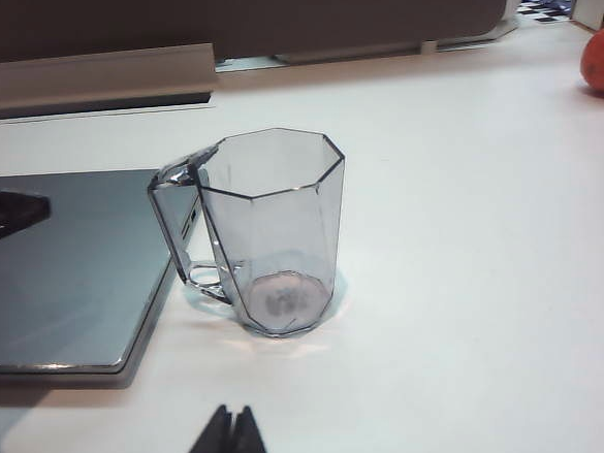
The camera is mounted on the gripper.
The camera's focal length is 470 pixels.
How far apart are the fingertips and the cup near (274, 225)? About 14.1 cm.
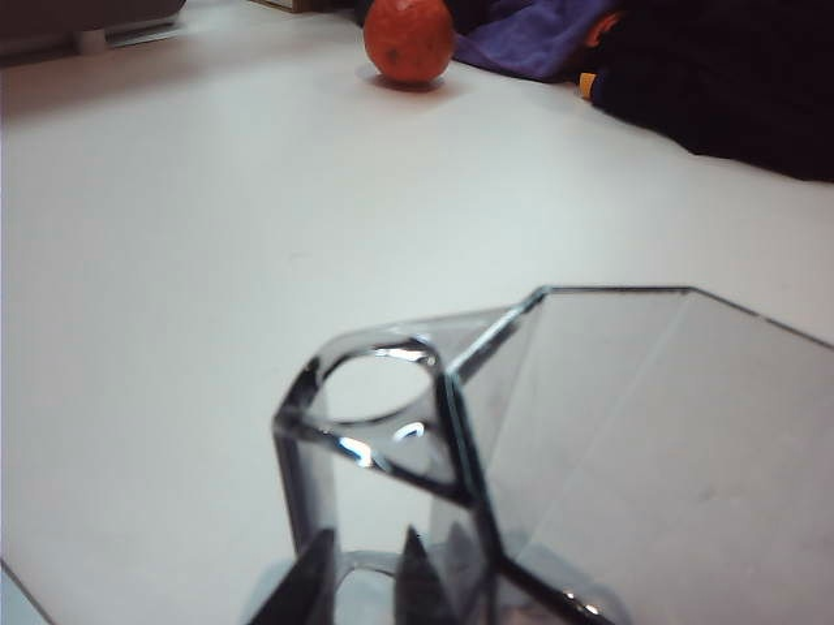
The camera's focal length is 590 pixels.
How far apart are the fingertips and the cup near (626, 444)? About 15.3 cm.
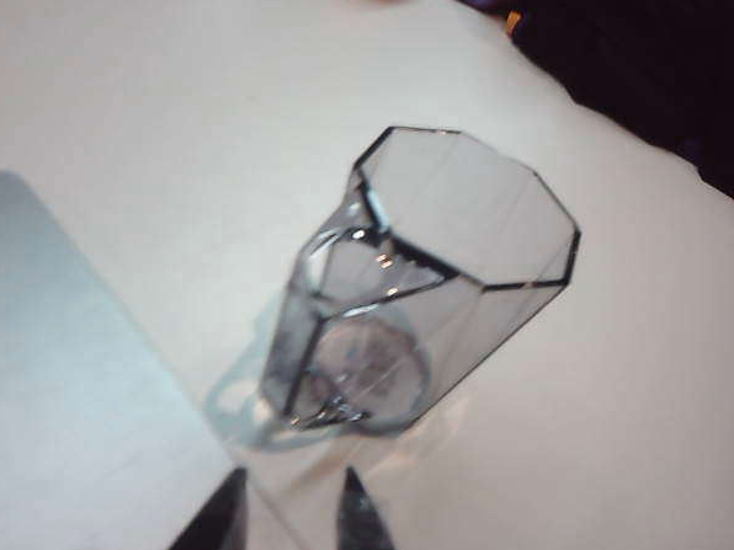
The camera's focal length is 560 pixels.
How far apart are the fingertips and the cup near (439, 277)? About 8.0 cm.
